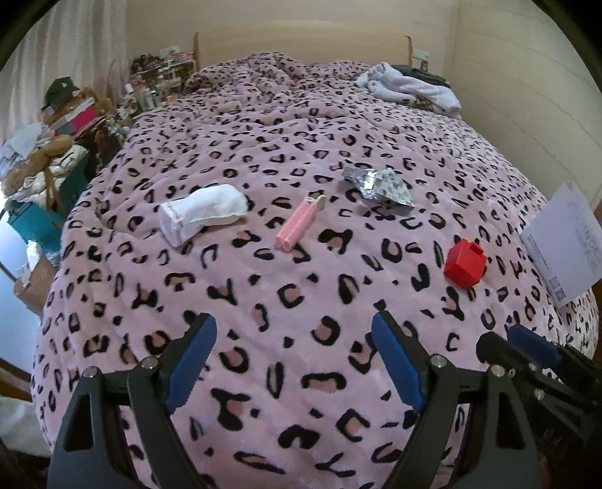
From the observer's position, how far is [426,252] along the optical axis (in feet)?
0.957

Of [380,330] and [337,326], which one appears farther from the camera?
[337,326]

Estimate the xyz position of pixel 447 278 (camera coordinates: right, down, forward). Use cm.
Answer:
(21.6, 3.8, 27.4)

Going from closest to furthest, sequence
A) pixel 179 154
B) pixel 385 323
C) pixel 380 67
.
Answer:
pixel 385 323
pixel 179 154
pixel 380 67

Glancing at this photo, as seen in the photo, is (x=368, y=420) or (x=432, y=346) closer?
(x=368, y=420)

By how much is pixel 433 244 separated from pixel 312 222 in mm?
184

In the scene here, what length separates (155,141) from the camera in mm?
480

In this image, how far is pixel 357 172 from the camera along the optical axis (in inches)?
13.53

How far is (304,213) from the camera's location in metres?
0.314

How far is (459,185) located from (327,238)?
0.346 metres

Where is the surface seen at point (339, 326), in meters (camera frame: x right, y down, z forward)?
(0.050, 0.083, 0.245)

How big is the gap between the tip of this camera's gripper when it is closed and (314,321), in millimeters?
127

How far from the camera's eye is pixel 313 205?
32.2 centimetres

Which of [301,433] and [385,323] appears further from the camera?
[301,433]

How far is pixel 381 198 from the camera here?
32.4cm

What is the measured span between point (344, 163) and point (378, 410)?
0.411m

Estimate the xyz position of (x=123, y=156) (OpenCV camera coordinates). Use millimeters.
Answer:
(-453, -252, 449)

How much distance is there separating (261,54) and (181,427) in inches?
55.50

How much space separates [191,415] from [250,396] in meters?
0.069

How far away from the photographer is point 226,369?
21.4 cm

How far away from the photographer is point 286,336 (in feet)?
0.783

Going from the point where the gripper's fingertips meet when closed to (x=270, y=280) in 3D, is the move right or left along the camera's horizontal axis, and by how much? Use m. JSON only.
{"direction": "left", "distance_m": 0.029}

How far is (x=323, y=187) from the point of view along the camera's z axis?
0.377 metres

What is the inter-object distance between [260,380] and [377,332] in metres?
0.160

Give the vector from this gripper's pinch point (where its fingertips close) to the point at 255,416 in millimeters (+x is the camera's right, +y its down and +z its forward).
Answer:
(-38, 127, 53)

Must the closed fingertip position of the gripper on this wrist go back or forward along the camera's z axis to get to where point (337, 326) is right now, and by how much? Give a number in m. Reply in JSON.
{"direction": "forward", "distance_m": 0.115}

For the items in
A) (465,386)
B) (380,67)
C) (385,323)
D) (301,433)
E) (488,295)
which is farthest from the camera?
(380,67)
